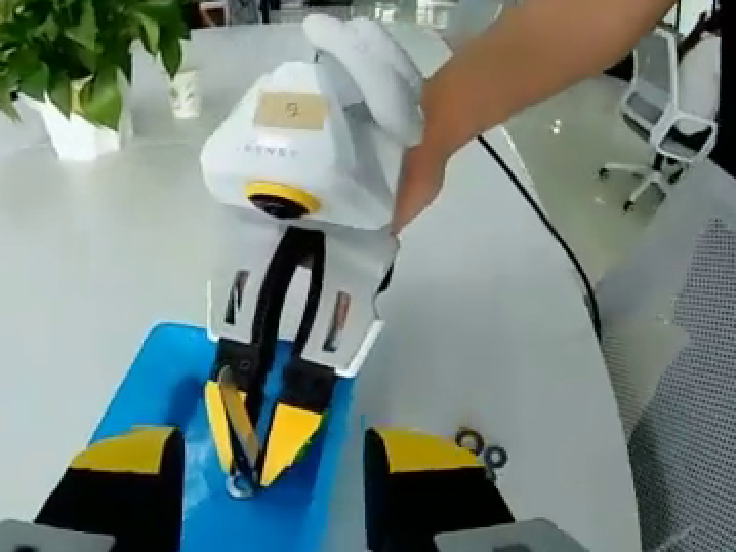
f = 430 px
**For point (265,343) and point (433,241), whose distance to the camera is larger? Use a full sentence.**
Of point (265,343) and point (433,241), the camera is farther from point (433,241).

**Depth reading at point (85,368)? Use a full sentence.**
Relative to the camera, point (85,368) sits at a depth of 10.3 inches.

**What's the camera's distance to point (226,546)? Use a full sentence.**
In this image, the depth of point (226,546) is roughly 7.4 inches.

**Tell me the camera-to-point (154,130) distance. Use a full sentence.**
Relative to the camera, point (154,130) sits at a depth of 23.2 inches.

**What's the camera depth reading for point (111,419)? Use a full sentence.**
The estimated depth of point (111,419) from the camera is 7.4 inches.

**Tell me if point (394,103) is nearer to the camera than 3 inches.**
no

